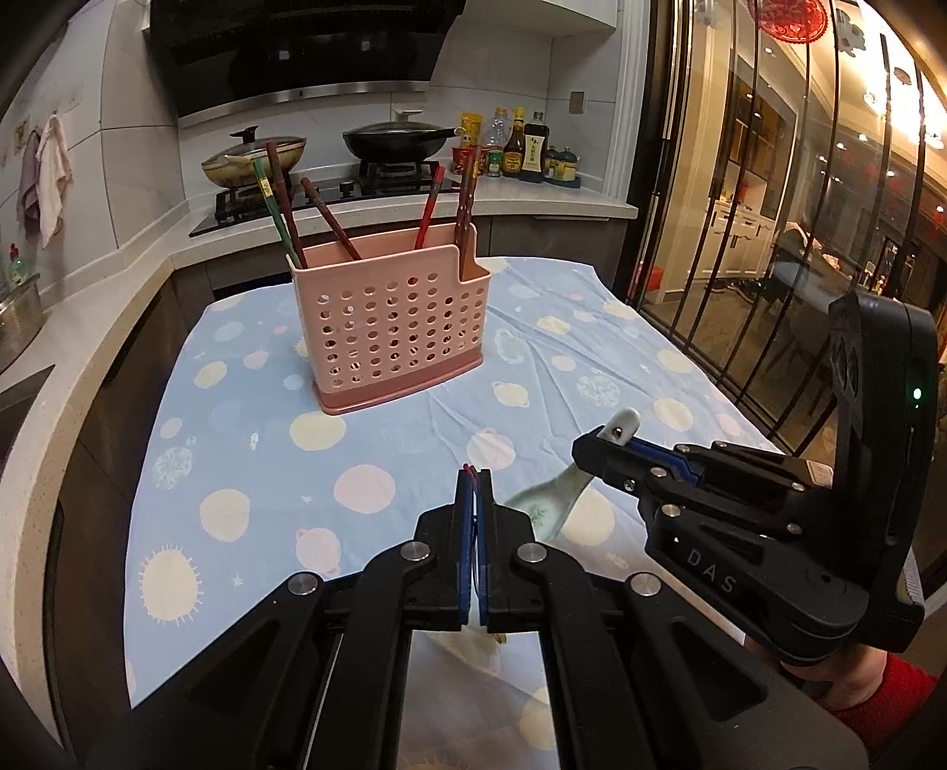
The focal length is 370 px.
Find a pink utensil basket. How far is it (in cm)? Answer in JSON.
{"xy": [392, 324], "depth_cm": 30.7}
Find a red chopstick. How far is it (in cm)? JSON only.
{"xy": [438, 175], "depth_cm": 32.0}
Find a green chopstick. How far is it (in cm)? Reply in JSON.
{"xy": [287, 247], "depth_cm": 26.5}
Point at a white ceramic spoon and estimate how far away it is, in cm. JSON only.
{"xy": [550, 501], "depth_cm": 16.7}
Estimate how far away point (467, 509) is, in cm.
10.2
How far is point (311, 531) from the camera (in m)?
0.237
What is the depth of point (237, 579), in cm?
19.4
